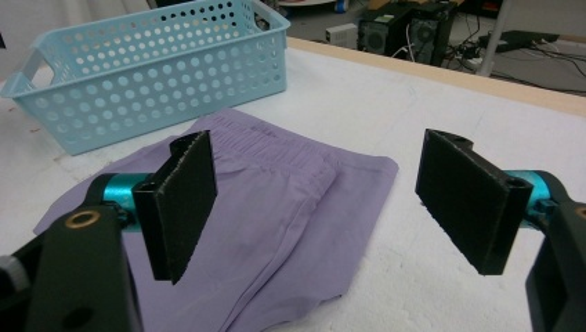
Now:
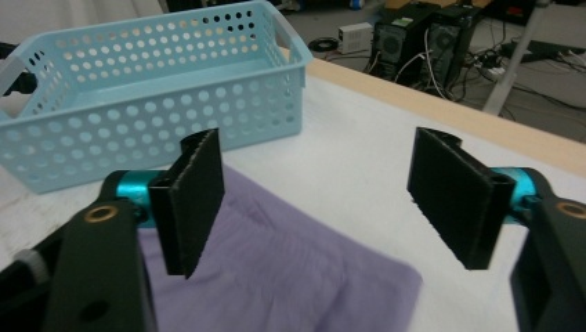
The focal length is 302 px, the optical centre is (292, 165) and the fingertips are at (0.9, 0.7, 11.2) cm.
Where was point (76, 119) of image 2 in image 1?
[92, 86]
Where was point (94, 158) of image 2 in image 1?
[106, 122]
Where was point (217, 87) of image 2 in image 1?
[205, 54]
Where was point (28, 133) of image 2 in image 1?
[53, 100]
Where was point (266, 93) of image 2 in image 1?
[245, 58]
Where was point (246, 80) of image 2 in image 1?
[229, 46]
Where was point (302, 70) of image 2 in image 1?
[283, 33]
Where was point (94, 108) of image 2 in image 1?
[107, 75]
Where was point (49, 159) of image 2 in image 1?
[69, 125]
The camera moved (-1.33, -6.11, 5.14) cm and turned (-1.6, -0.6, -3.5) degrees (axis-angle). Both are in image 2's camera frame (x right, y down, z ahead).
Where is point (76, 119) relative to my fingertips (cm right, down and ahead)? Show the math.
In image 1: (92, 86)
Lens distortion: small
With the camera's turn undone = (92, 86) rotated by (1.6, 0.6, 3.5) degrees = (100, 65)
Disparity in y = 65 − 119 = -54 px
Pixels from centre = 65 − 165 = -100 px
Depth = (focal length × move down − pixels from centre × move ahead) / disparity = (302 × (-6.11) − (-100) × 5.14) / (-54) = (-1845.22 − (-514)) / (-54) = -1331.22 / (-54) = 24.7 cm
Right of the camera ≈ -17.9 cm
Down from the camera ≈ -3.8 cm
Offset = (right, down, depth) − fingertips = (-17.9, -3.8, 24.7) − (0.9, 0.7, 11.2) = (-18.8, -4.5, 13.5) cm
Between the fingers? no
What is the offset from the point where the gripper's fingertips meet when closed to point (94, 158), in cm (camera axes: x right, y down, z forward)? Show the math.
In image 1: (106, 122)
Lens distortion: small
With the camera's turn undone = (106, 122) rotated by (1.6, 0.6, 3.5) degrees = (113, 102)
Disparity in y = 102 − 158 = -56 px
Pixels from centre = 102 − 165 = -63 px
Depth = (focal length × move down − pixels from centre × move ahead) / disparity = (302 × (-6.11) − (-63) × 5.14) / (-56) = (-1845.22 − (-323.82)) / (-56) = -1521.4 / (-56) = 27.2 cm
Right of the camera ≈ -18.0 cm
Down from the camera ≈ -0.7 cm
Offset = (right, down, depth) − fingertips = (-18.0, -0.7, 27.2) − (0.9, 0.7, 11.2) = (-18.9, -1.4, 16.0) cm
Between the fingers? no
